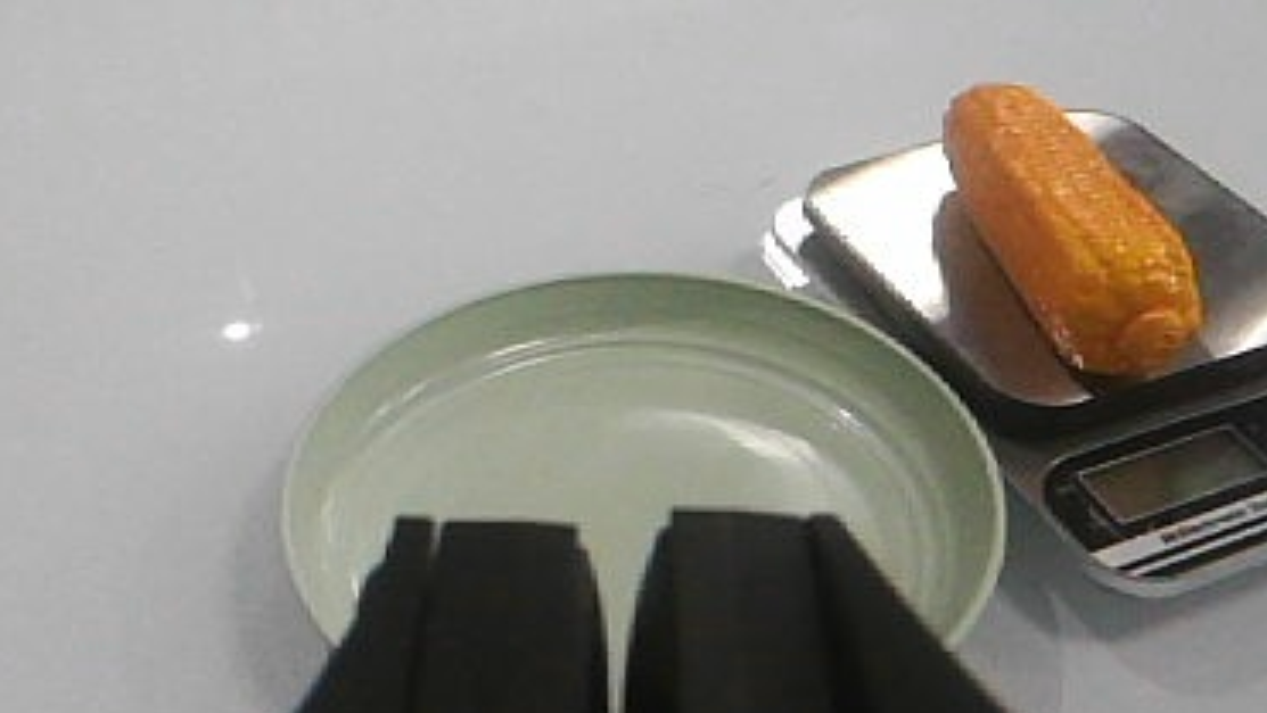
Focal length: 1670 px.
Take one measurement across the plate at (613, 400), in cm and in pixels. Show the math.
Real span ≈ 19.7 cm
Edges: (284, 502), (981, 439)
Apparent span = √((981 - 284)² + (502 - 439)²) = 700 px
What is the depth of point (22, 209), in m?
0.635
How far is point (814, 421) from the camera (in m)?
0.513
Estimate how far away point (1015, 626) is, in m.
0.456
